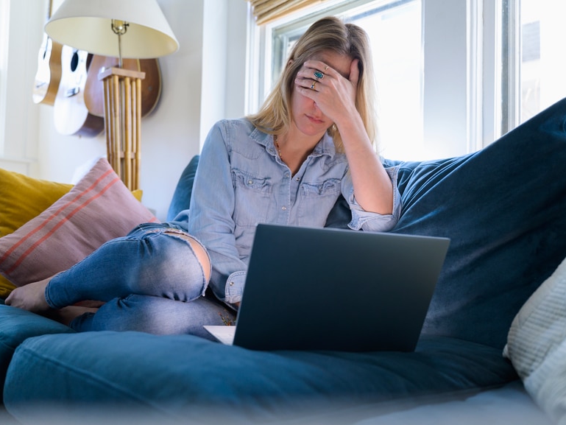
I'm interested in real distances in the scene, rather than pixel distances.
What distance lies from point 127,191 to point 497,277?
1.21 metres

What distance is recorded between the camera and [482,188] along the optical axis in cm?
108

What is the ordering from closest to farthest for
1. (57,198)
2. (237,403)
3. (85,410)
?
(237,403)
(85,410)
(57,198)

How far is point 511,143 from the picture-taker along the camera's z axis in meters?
1.07

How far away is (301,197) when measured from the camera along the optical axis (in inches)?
55.4

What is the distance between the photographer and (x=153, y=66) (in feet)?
8.90

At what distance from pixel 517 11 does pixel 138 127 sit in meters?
1.52

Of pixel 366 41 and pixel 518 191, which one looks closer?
pixel 518 191

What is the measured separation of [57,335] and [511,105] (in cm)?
136

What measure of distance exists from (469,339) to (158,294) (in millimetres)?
579

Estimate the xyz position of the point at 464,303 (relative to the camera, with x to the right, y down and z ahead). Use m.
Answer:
(0.34, 0.17, 1.07)

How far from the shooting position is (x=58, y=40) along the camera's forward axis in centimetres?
240

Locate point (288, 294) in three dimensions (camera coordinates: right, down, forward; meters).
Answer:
(0.01, 0.10, 0.72)

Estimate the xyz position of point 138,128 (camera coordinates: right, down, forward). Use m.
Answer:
(-0.61, -0.36, 2.42)

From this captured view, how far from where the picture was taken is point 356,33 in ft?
4.77

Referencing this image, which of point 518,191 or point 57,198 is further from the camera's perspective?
point 57,198

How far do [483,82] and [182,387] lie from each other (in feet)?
4.62

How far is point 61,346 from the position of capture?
845 millimetres

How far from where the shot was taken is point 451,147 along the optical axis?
5.52 feet

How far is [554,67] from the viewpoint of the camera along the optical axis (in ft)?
5.13

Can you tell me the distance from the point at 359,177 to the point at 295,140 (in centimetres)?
23

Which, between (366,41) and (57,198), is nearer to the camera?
(366,41)

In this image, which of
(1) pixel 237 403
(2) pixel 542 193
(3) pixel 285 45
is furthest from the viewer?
(3) pixel 285 45
